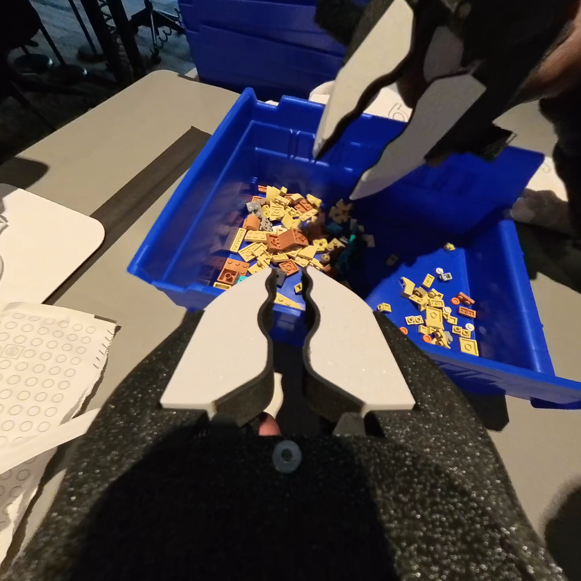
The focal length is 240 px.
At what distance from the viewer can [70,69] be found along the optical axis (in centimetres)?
174.5

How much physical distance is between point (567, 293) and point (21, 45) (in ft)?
7.54

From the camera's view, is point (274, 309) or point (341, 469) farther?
point (274, 309)

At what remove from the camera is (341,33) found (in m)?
0.18

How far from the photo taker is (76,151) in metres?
0.31

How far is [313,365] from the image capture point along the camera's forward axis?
72mm

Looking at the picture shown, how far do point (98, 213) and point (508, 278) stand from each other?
423 millimetres

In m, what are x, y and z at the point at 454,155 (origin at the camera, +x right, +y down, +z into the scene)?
(0.152, -0.125, 0.225)

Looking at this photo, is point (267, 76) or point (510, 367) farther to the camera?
point (267, 76)

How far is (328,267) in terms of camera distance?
258mm

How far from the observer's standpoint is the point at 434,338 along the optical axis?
0.776 feet

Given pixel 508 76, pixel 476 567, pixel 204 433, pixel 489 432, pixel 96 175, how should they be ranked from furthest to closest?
pixel 96 175
pixel 489 432
pixel 508 76
pixel 204 433
pixel 476 567

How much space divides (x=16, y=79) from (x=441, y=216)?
2277 mm

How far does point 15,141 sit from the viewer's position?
1.41 metres

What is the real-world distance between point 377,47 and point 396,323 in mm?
207

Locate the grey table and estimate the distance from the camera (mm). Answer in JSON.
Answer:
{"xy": [103, 138], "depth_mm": 329}

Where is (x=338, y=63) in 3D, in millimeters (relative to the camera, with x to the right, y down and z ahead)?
(69, -329, 354)

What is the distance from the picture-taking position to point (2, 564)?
0.15 metres
